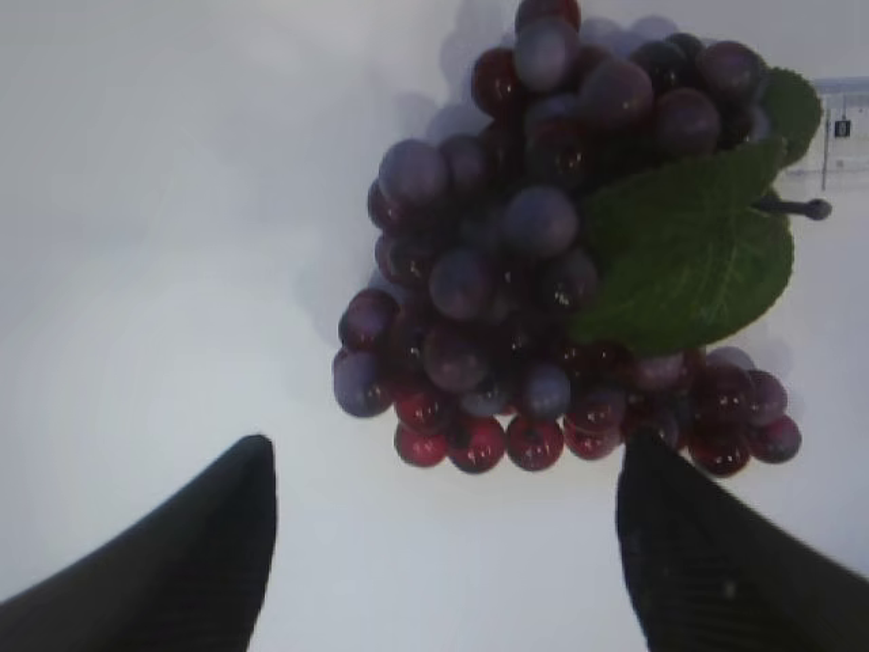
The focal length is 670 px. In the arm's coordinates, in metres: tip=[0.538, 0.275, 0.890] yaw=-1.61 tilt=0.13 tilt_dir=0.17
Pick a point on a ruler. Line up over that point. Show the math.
Ruler: at (834, 163)
Going straight down, the gripper lands at: (451, 371)
Gap right in the image: about 0.126 m
Gap up in the image: about 0.053 m
Image right, in the arm's axes = (cos(yaw), sin(yaw)) = (cos(-1.61), sin(-1.61)) = (-0.039, -0.999)
Image up, in the arm's axes = (-sin(yaw), cos(yaw)) = (0.999, -0.039)
Move = gap right * image right + gap up * image up = 0.126 * (-0.039, -0.999) + 0.053 * (0.999, -0.039) = (0.048, -0.128) m
Target = tip + move = (0.538, 0.275) + (0.048, -0.128) = (0.586, 0.147) m
Length of the move = sqrt(0.048^2 + (-0.128)^2) = 0.137 m
Already lined up (within 0.02 m)? 0.137 >= 0.02, so no
